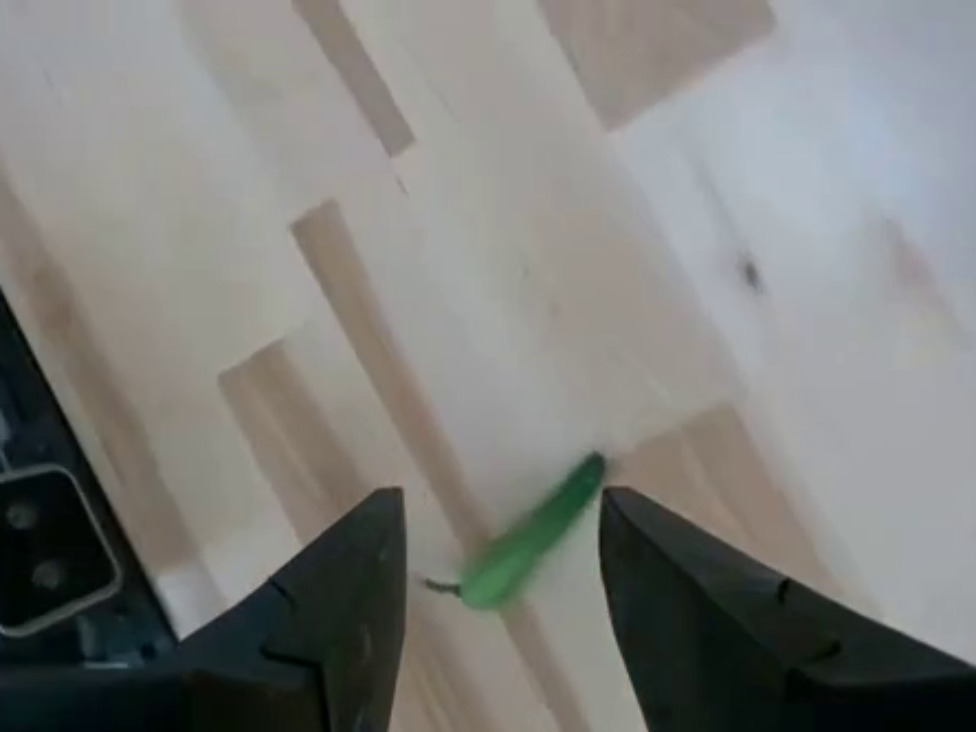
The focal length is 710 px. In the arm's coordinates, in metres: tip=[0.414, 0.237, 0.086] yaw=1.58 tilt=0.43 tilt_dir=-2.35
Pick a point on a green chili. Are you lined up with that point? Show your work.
Green chili: at (526, 539)
Going straight down, the gripper lands at: (575, 456)
Error right in the image: about -0.012 m
Error up in the image: about -0.022 m
Image right, in the arm's axes = (cos(yaw), sin(yaw)) = (cos(1.58), sin(1.58)) = (-0.009, 1.000)
Image up, in the arm's axes = (-sin(yaw), cos(yaw)) = (-1.000, -0.009)
Move = error right * image right + error up * image up = -0.012 * (-0.009, 1.000) + (-0.022) * (-1.000, -0.009) = (0.022, -0.012) m
Target = tip + move = (0.414, 0.237) + (0.022, -0.012) = (0.436, 0.225) m
Length of the move = sqrt(0.022^2 + (-0.012)^2) = 0.025 m
Lined up (within 0.02 m)? 0.025 >= 0.02, so no
